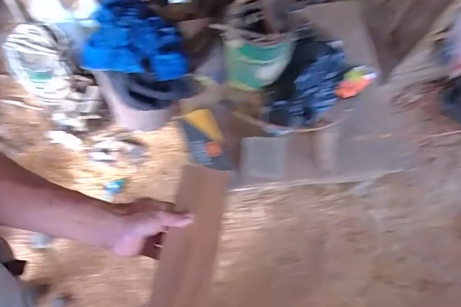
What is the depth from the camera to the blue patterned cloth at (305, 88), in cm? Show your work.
Edges: (334, 42), (279, 126)
Physical size across the line of sight ≈ 30.4 cm
Apparent size = √((334 - 279)² + (126 - 42)²) = 100 px
Focal length ≈ 380 px
Distance from the camera = focal length × physical size / apparent size = 380 × 30.4 / 100 = 115.5 cm
